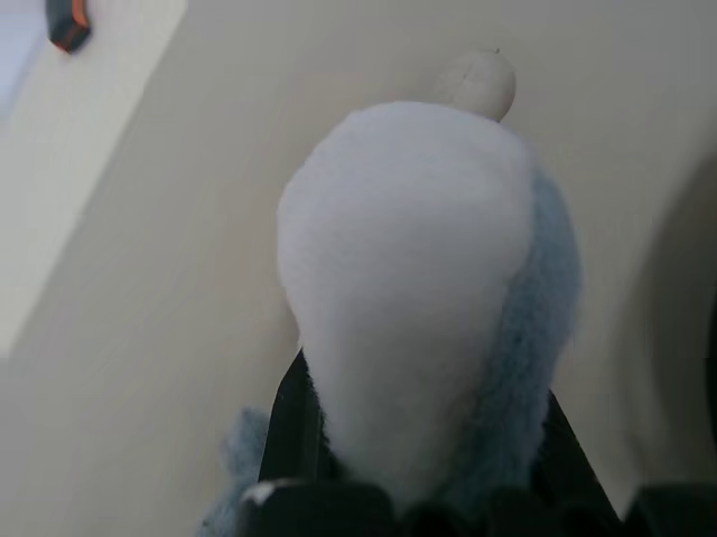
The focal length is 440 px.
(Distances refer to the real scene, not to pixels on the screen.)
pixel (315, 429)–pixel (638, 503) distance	4.1 centimeters
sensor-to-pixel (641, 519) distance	5.2 centimeters
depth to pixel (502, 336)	6.1 centimeters
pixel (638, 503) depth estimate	5.3 centimeters
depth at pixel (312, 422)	6.1 centimeters
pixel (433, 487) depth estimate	6.1 centimeters
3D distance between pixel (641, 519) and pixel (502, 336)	2.7 centimeters
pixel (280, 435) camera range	6.0 centimeters
